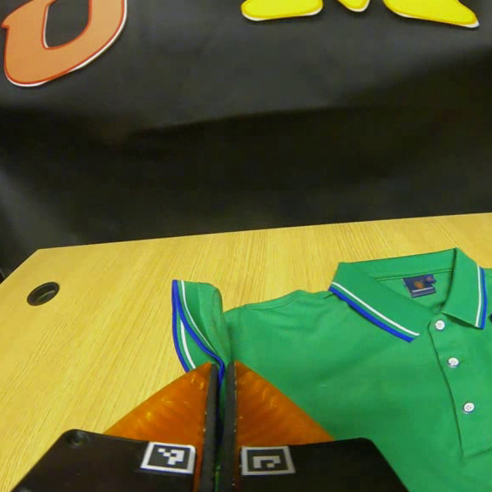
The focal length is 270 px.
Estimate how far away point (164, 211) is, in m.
0.442
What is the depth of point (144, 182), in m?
0.412
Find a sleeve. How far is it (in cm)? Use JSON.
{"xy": [200, 333], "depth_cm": 15.3}
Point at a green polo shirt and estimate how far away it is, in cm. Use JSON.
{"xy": [418, 381], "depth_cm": 13.5}
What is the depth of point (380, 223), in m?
0.341
